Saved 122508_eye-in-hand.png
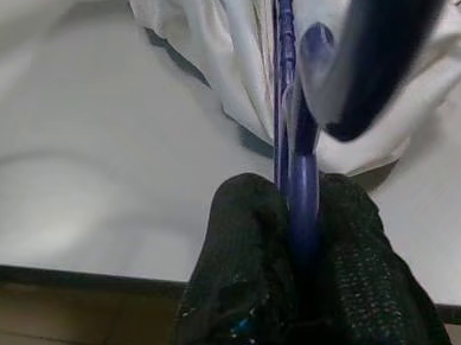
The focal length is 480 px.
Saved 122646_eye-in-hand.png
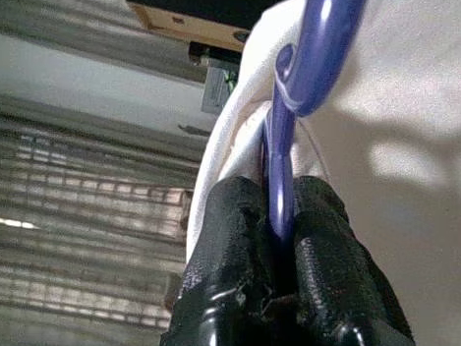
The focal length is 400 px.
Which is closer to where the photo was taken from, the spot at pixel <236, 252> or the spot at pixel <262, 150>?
the spot at pixel <236, 252>
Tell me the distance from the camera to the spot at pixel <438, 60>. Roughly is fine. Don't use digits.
eleven centimetres
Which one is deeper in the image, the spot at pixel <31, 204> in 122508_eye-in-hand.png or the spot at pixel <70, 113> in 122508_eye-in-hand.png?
the spot at pixel <70, 113> in 122508_eye-in-hand.png
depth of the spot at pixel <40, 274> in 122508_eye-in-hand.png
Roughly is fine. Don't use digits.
twenty-three centimetres
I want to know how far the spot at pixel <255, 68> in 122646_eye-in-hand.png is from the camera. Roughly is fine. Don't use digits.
eleven centimetres
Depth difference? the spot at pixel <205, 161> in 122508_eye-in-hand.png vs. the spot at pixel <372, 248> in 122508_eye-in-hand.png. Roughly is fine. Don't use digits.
twenty centimetres
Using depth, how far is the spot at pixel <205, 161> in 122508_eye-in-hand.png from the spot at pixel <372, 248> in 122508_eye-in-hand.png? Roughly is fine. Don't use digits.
twenty centimetres
